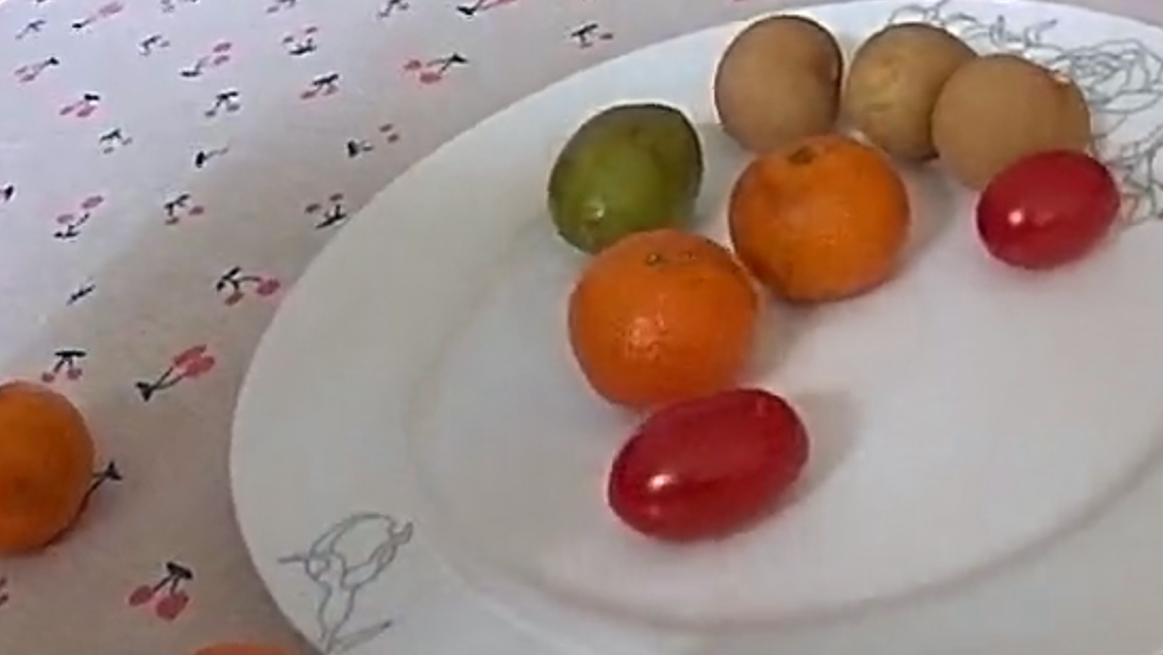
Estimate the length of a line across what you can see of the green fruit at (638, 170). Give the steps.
Actual size ≈ 3.0 cm
Opposite edges: (549, 197), (702, 151)
Size in pixels = √((702 - 549)² + (197 - 151)²) = 160 px
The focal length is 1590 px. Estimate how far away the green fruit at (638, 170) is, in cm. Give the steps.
Depth = focal length · actual size / size in pixels = 1590 · 3.0 / 160 = 29.8 cm
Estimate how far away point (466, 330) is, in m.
0.302
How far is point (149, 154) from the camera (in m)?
0.412
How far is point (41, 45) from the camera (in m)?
0.496
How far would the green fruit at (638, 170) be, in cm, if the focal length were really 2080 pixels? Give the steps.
Depth = focal length · actual size / size in pixels = 2080 · 3.0 / 160 = 39.0 cm
